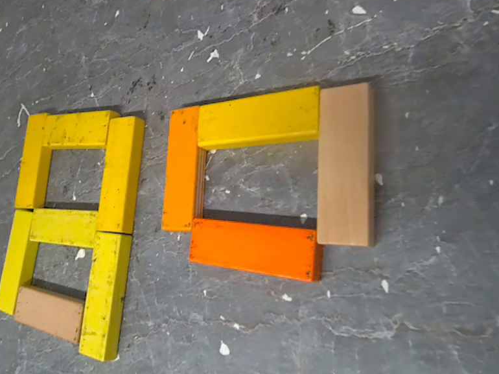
distance from camera to the orange block at 264,249?
275 millimetres
distance from camera to the yellow block at 264,120?
293 millimetres
Planning a pinch grasp on the yellow block at 264,120: how wide is it?
32 millimetres
